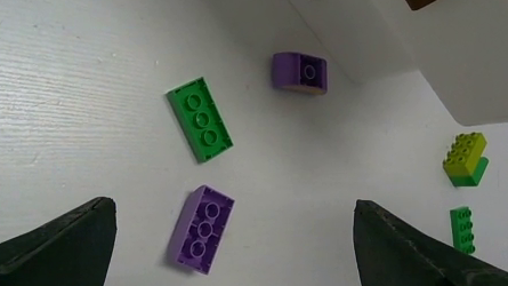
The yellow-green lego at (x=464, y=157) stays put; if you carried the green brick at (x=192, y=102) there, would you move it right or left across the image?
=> Right.
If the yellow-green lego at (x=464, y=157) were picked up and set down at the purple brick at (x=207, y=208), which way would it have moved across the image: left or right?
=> Left.
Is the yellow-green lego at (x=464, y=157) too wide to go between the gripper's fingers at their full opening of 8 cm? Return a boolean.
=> False
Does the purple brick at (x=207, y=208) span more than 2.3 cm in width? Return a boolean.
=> True
